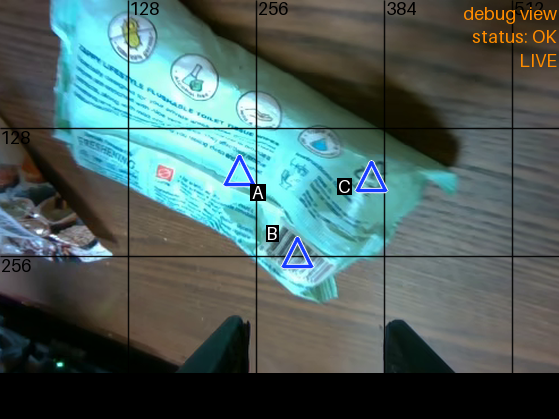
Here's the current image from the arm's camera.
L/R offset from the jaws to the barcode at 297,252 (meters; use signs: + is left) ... 0.010
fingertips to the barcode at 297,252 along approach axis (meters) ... 0.036
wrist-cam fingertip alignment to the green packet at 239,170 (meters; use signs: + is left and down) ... (0.026, -0.033)
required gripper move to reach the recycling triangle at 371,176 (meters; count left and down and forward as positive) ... (-0.012, -0.036, 0.024)
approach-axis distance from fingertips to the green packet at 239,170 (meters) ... 0.034
